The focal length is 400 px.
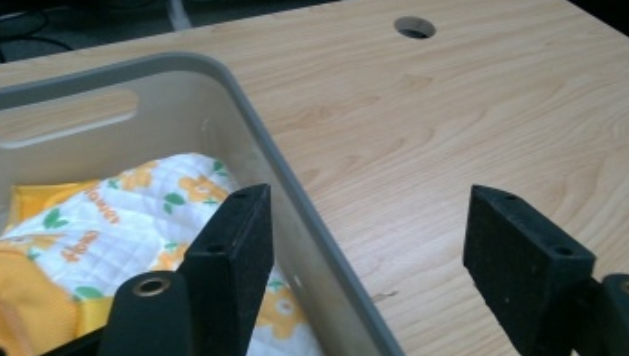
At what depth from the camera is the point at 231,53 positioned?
41.0 cm

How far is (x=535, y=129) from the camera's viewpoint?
1.176ft

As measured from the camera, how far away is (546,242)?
0.233 feet

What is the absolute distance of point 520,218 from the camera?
80 millimetres

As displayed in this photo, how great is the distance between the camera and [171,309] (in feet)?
0.20

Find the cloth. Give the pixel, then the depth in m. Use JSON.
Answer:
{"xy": [119, 220], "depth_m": 0.235}

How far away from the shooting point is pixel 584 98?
0.39 metres

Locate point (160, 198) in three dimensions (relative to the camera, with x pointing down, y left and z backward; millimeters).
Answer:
(13, 91, -238)

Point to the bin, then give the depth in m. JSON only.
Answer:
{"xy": [311, 220], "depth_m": 0.180}

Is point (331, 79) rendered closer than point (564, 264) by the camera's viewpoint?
No

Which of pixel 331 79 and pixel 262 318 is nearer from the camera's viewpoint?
pixel 262 318

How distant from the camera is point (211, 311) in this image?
0.07 meters

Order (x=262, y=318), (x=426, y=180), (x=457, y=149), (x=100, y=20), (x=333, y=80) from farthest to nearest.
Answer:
(x=100, y=20) → (x=333, y=80) → (x=457, y=149) → (x=426, y=180) → (x=262, y=318)

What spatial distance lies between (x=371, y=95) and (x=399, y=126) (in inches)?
1.82

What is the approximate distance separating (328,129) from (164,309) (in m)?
0.29

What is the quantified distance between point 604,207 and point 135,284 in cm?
35.4

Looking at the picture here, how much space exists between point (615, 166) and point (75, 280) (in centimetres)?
41.0

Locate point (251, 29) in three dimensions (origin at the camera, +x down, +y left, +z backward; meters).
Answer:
(-0.161, 0.068, -0.439)

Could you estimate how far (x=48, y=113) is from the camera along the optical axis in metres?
0.24
